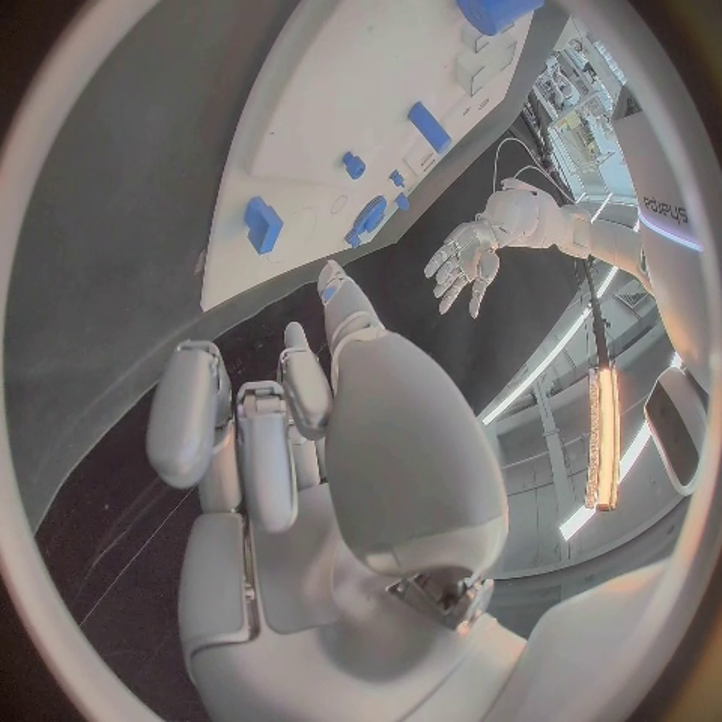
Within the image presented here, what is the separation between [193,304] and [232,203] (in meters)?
0.084

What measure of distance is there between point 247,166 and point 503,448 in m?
3.588

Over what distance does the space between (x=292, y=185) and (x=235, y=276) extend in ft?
0.264

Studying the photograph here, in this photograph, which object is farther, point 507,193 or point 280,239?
point 507,193

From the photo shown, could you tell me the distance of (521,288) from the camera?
993mm

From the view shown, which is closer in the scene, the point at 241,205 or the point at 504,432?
the point at 241,205

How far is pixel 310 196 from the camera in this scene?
6.00 inches

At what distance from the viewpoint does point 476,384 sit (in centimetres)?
121.1

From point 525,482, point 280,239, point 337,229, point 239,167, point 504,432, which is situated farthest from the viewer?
point 504,432

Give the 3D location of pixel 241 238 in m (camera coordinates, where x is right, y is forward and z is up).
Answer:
(-0.084, 0.127, 0.073)

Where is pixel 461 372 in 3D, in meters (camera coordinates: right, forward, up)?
(0.675, 1.192, -0.060)

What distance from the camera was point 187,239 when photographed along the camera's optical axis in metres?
0.088

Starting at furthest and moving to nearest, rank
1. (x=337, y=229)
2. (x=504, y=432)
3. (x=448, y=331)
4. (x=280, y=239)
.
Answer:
1. (x=504, y=432)
2. (x=448, y=331)
3. (x=337, y=229)
4. (x=280, y=239)

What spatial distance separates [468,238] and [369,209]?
187 millimetres

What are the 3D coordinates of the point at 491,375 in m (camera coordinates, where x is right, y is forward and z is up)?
(0.912, 1.183, -0.079)

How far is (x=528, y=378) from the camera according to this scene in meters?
1.948

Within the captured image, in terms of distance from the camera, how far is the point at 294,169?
0.315ft

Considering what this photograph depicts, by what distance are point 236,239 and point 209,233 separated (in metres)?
0.023

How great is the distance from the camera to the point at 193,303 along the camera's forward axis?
13.5cm

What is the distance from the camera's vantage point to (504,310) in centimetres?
105.2

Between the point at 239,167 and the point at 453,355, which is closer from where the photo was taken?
the point at 239,167

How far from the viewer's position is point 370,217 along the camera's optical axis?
27.4 cm

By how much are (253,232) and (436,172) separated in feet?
1.499
